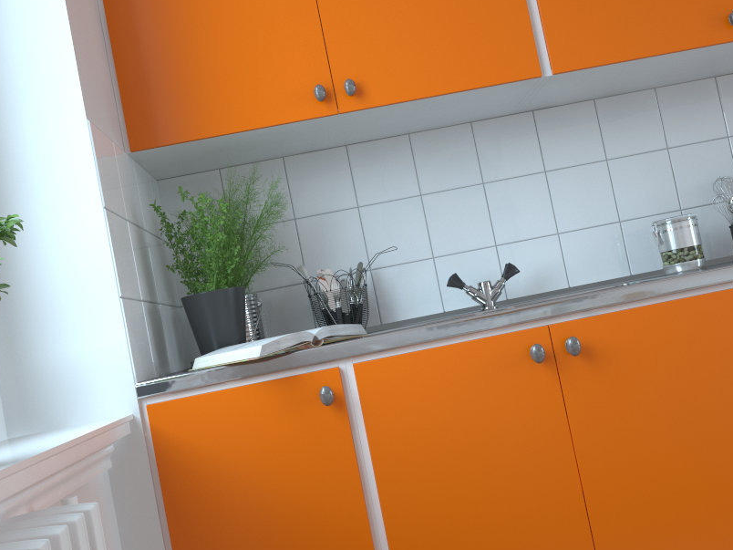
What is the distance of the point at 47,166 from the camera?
64.7 inches

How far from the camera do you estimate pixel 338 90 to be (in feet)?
6.57

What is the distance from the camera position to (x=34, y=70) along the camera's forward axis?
1.66 metres

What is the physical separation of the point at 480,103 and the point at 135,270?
1015 millimetres

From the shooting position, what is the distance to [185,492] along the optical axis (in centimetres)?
161

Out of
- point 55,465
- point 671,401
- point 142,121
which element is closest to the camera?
point 55,465

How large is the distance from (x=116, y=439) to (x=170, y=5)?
1.09 metres

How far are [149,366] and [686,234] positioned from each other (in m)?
1.43

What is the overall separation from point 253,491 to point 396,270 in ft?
2.97

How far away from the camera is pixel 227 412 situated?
64.1 inches

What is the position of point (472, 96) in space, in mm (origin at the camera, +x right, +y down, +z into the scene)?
(274, -461, 2092)

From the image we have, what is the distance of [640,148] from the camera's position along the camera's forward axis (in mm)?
2402

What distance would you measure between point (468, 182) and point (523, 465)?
0.97 m

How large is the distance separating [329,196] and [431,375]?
85cm

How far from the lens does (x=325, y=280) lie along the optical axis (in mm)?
2286

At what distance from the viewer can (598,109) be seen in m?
2.40

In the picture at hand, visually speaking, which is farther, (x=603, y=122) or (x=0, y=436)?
(x=603, y=122)

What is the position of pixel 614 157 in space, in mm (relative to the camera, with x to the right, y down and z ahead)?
(730, -347, 2396)

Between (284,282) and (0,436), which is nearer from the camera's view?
(0,436)

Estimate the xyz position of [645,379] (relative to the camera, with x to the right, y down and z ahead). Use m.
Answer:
(0.58, 0.22, 1.68)

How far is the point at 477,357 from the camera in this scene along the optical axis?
1662 millimetres

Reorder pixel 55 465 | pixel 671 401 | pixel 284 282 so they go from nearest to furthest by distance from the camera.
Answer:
pixel 55 465 → pixel 671 401 → pixel 284 282

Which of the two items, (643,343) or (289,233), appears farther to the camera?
(289,233)
